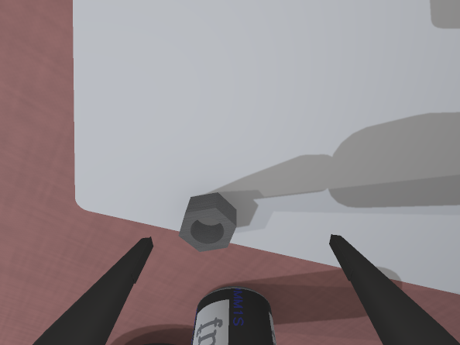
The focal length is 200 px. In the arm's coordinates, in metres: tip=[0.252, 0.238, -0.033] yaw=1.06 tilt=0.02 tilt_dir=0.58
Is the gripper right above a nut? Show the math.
Nut: pixel (204, 232)
Going straight down, the gripper lands at: (239, 206)
Offset right in the image ≈ -0.023 m
Offset up in the image ≈ -0.015 m
Image right, in the arm's axes = (cos(yaw), sin(yaw)) = (cos(1.06), sin(1.06)) = (0.489, 0.872)
Image up, in the arm's axes = (-sin(yaw), cos(yaw)) = (-0.872, 0.489)
Move = offset right × image right + offset up × image up = -0.023 × (0.489, 0.872) + (-0.015) × (-0.872, 0.489) = (0.002, -0.027) m
Goal = tip + move = (0.252, 0.238) + (0.002, -0.027) = (0.254, 0.211) m
Distance to move = √(0.002² + (-0.027)²) = 0.027 m
Lined up (within 0.02 m)? 0.027 ≥ 0.02, so no
